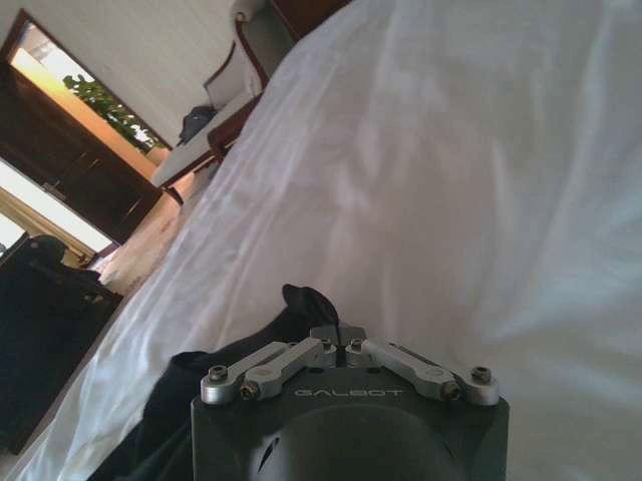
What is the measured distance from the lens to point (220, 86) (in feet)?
11.378

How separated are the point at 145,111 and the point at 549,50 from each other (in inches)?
168.89

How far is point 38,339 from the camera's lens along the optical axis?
2.709 metres

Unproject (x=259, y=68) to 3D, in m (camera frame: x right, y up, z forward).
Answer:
(-0.382, 1.197, 2.647)

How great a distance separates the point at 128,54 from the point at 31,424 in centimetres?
307.8

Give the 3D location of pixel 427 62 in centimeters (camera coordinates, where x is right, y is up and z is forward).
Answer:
(14.4, 23.4, 50.0)

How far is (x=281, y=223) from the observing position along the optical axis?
0.467m

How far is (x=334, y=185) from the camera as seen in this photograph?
1.483ft

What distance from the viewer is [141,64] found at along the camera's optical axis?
3.604 meters

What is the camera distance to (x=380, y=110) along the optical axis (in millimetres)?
503

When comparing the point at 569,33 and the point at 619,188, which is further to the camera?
the point at 569,33

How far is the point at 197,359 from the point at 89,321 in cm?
318.6

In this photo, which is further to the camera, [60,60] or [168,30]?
[60,60]

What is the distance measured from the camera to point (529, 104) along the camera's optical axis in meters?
0.316

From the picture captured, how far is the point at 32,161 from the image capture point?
13.254 ft

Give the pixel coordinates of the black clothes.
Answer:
(302, 297)

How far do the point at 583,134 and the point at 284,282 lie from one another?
269 millimetres
